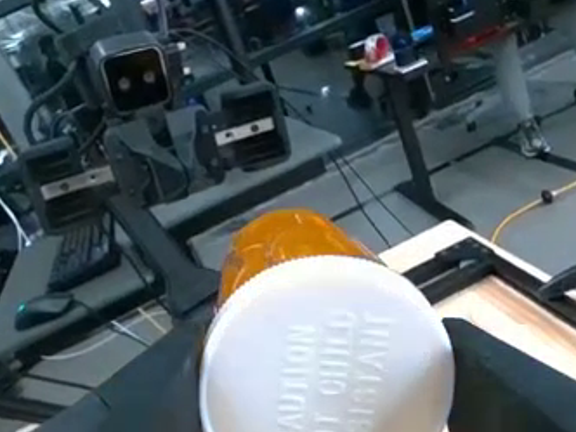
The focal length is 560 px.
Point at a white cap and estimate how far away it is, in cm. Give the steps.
Location: (327, 361)
Edge pixels: (202, 379), (453, 379)
Size in pixels = 453 - 202 = 251 px
Actual size ≈ 4.2 cm
Depth = focal length × actual size / size in pixels = 560 × 4.2 / 251 = 9.4 cm
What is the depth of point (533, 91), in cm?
357.0
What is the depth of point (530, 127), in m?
2.915
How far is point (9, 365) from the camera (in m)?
1.004
